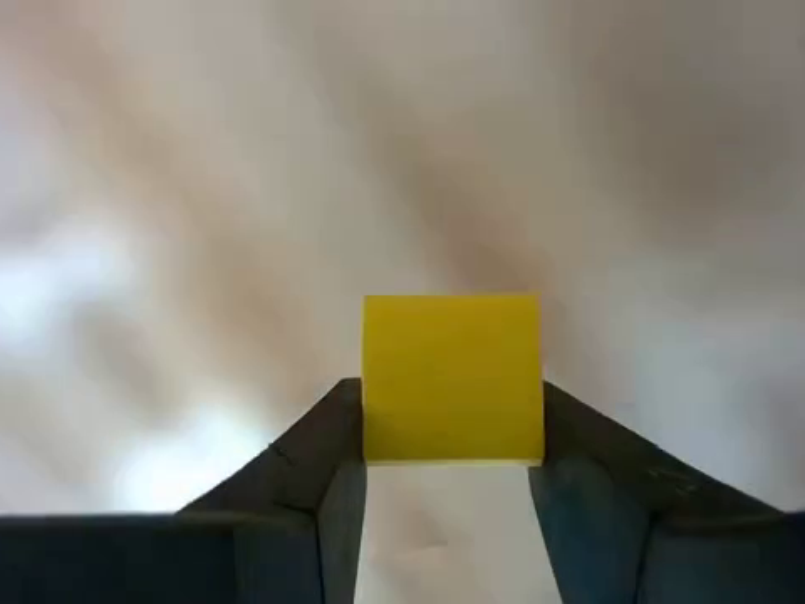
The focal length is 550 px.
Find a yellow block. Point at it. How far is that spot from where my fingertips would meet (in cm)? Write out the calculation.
Where the fingertips would meet: pixel (449, 403), depth ~ 11.0 cm
Yellow block: pixel (451, 371), depth ~ 8.8 cm
Forward = object depth - fingertip depth = 8.8 - 11.0 = -2.2 cm
Right of the fingertips ~ -0.2 cm
Down from the fingertips ~ -0.9 cm
Straight-line distance = sqrt(forward**2 + right**2 + down**2) = sqrt((-2.2)**2 + (-0.2)**2 + (-0.9)**2) = 2.4 cm
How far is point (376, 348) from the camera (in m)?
0.089
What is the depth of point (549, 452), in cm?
8.7
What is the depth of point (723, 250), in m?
0.119
